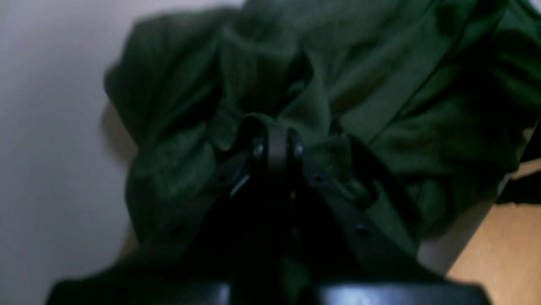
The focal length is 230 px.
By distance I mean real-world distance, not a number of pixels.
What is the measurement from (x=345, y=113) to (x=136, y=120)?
0.130 metres

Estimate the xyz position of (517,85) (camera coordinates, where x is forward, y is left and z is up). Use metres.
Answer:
(0.162, -0.174, 0.050)

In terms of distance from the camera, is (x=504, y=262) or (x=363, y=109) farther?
(x=504, y=262)

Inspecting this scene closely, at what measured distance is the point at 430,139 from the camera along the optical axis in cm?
15.4

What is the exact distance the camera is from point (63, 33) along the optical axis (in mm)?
174

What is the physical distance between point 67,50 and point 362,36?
0.719ft

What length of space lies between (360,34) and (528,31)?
0.130 meters

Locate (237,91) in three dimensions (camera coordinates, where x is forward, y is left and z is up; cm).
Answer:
(13.2, 2.2, 3.6)

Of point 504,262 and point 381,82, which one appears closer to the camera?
point 381,82

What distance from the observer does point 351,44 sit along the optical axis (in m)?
0.155

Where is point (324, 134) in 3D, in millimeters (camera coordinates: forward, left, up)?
(140, -30, 13)

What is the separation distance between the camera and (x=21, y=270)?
14.5cm

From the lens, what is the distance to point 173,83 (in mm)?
128

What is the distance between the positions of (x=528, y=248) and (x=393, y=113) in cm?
151.8

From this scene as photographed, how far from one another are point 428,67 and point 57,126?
0.872 ft

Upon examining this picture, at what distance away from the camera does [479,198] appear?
164 mm

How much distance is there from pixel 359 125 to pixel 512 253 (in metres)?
1.465

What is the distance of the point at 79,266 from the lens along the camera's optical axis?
0.490ft

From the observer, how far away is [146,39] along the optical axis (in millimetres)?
128

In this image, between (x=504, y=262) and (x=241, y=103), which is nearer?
(x=241, y=103)

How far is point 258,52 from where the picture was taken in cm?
12.8
